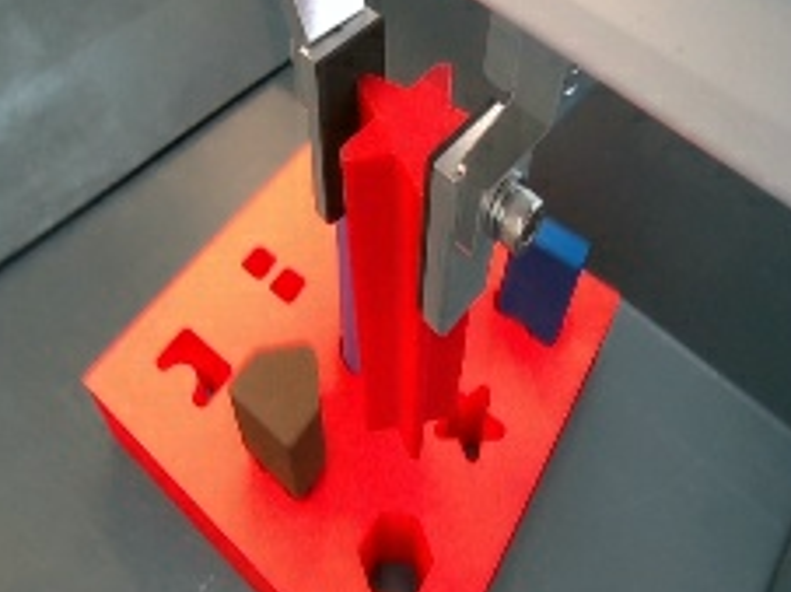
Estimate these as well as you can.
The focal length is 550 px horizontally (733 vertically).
Exceeds 80mm in width: the short blue block at 537,285?
(a) No (b) Yes
-> (a)
So how far away from us is the dark brown block at 274,397 in this picture?
(a) 28mm (b) 57mm (c) 244mm (d) 118mm
-> (c)
Distance of the short blue block at 537,285 from the lens?
(a) 304mm (b) 182mm
-> (a)
I want to know how far the red board at 271,278 is from the camera.
(a) 583mm (b) 343mm
-> (b)
